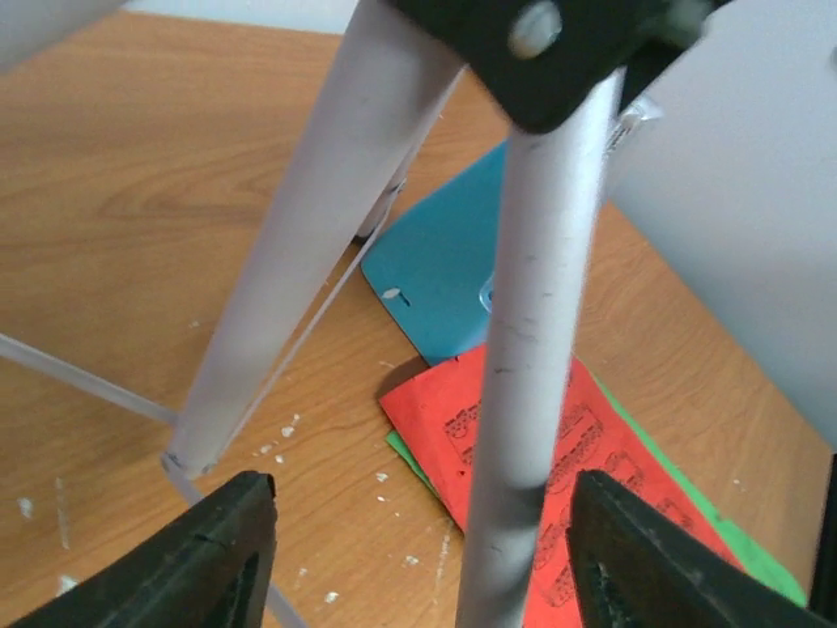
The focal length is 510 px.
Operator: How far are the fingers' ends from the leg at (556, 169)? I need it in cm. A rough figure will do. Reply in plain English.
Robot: From the end effector fingertips to the leg at (556, 169) it is 6 centimeters.
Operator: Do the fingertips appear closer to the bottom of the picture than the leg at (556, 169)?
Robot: Yes.
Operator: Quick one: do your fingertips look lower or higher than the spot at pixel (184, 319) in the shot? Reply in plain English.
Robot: The fingertips are lower in the shot.
